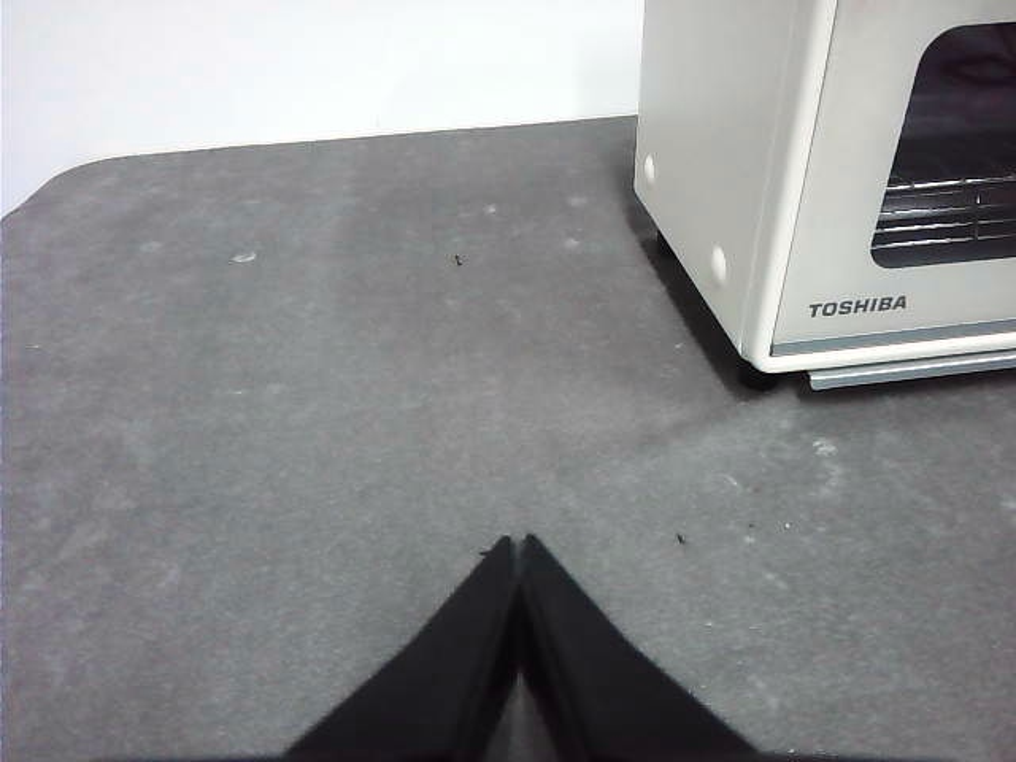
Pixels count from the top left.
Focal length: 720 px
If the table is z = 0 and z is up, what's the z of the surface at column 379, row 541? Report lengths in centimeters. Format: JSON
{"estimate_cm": 0.0}
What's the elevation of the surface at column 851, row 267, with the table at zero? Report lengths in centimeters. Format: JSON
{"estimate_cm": 7.3}
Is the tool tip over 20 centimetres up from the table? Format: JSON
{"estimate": false}
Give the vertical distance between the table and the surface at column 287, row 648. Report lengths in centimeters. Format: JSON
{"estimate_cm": 0.0}
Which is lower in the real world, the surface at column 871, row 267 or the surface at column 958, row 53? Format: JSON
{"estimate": "surface at column 871, row 267"}
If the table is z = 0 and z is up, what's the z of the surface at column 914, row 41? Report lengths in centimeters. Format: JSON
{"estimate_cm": 15.7}
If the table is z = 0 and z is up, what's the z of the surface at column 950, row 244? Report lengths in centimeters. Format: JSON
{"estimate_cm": 8.0}
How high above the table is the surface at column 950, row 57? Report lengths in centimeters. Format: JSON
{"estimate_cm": 15.1}
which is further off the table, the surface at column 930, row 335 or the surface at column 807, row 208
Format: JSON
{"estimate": "surface at column 807, row 208"}
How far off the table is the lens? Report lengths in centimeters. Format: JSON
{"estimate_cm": 21.1}
